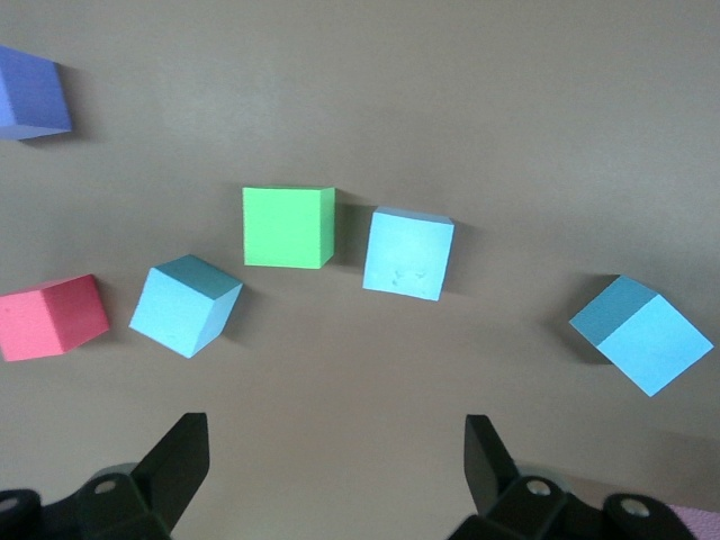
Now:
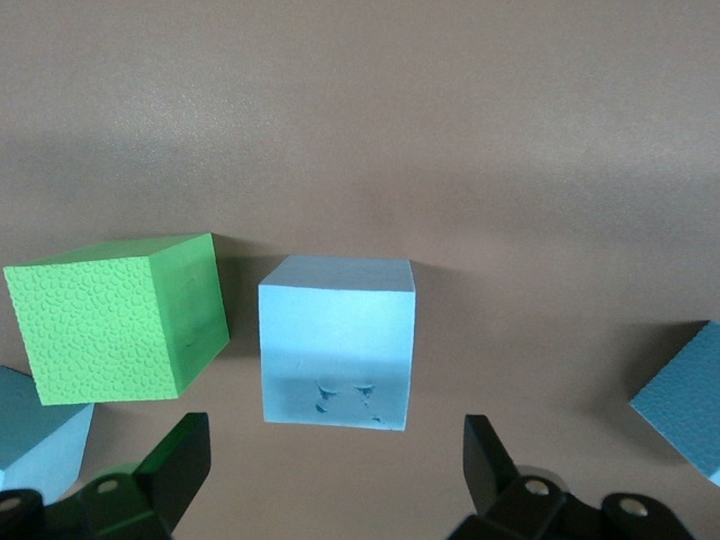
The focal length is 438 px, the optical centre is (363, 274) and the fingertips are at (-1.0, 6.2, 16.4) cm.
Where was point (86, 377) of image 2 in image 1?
[273, 251]
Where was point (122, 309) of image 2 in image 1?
[300, 217]
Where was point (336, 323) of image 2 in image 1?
[410, 237]
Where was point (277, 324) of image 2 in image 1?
[379, 234]
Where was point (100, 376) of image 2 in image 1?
[281, 252]
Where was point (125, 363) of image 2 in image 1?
[296, 246]
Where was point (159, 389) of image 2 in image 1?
[311, 262]
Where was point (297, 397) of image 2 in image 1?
[383, 276]
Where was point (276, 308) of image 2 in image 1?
[380, 226]
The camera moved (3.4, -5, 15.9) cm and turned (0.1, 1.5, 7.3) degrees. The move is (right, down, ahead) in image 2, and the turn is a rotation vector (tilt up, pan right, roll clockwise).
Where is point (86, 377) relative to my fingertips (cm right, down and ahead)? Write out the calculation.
Match in image 1: (273, 251)
Lens distortion: small
Corrected for the turn = (273, 251) rotated by (-0.1, -1.5, -7.3) degrees = (259, 264)
Parallax in x = 259 − 86 = 173 px
Pixels from centre = 259 − 363 = -104 px
Depth = (focal length × move right − pixels from centre × move ahead) / parallax = (438 × 3.4 − (-104) × 15.9) / 173 = (1489.2 − (-1653.6)) / 173 = 3142.8 / 173 = 18.2 cm
Right of the camera ≈ -11.7 cm
Down from the camera ≈ 4.3 cm
From the fingertips = (right, down, depth) − fingertips = (-11.7, 4.3, 18.2) − (-1.0, 6.2, 16.4) = (-10.7, -1.9, 1.8) cm
Between the fingers? no
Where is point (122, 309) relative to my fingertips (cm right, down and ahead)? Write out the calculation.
Match in image 1: (300, 217)
Lens distortion: small
Corrected for the turn = (300, 217) rotated by (-0.1, -1.5, -7.3) degrees = (282, 227)
Parallax in x = 282 − 122 = 160 px
Pixels from centre = 282 − 363 = -81 px
Depth = (focal length × move right − pixels from centre × move ahead) / parallax = (438 × 3.4 − (-81) × 15.9) / 160 = (1489.2 − (-1287.9)) / 160 = 2777.1 / 160 = 17.4 cm
Right of the camera = (x − centre x) × depth / focal length = (122 − 363) × 17.4 / 438 = -9.6 cm
Down from the camera = (y − centre y) × depth / focal length = (309 − 274) × 17.4 / 438 = 1.4 cm
From the fingertips = (right, down, depth) − fingertips = (-9.6, 1.4, 17.4) − (-1.0, 6.2, 16.4) = (-8.6, -4.8, 1.0) cm
Between the fingers? no
